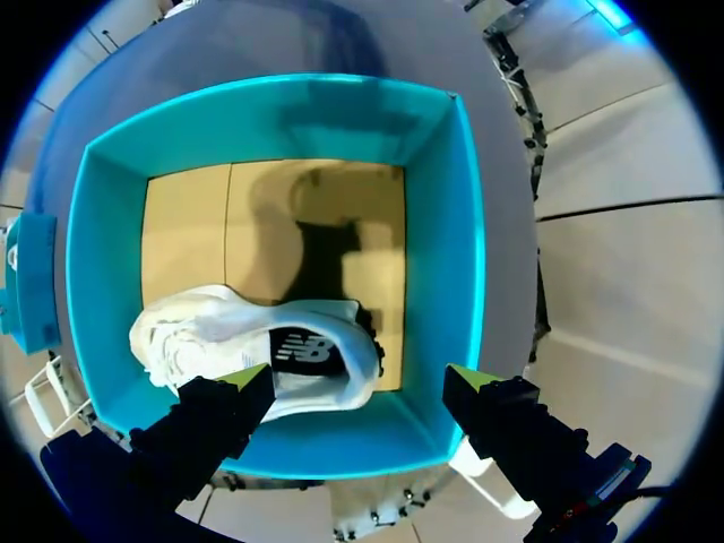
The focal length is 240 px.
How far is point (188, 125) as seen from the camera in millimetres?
141

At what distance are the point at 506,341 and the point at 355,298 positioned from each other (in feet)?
0.805

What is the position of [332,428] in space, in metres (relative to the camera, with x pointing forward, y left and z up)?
(0.203, 0.028, -0.151)

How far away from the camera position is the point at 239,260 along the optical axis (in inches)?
9.85

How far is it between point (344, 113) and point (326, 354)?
0.220 m

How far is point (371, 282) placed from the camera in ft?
0.895

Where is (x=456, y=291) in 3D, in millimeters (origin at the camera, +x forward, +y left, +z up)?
(167, -71, -11)

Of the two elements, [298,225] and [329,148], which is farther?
[298,225]

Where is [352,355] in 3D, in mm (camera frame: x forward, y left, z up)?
(159, 5, -55)

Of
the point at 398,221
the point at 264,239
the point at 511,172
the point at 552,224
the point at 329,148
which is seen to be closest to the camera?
the point at 329,148

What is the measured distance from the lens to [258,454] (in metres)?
0.152

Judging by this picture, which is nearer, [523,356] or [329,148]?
[329,148]

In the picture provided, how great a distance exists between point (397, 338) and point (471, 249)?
0.164 meters

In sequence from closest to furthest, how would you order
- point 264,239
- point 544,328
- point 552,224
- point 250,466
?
point 250,466
point 264,239
point 552,224
point 544,328

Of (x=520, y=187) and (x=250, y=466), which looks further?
(x=520, y=187)

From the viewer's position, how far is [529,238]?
0.310 meters

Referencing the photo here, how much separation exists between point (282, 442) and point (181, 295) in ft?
0.607

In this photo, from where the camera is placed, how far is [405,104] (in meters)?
0.151

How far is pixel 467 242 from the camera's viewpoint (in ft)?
0.497

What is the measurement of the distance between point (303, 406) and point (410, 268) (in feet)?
0.595

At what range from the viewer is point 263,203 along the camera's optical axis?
9.90 inches

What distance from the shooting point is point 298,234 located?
259 mm

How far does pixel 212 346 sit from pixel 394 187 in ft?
0.835
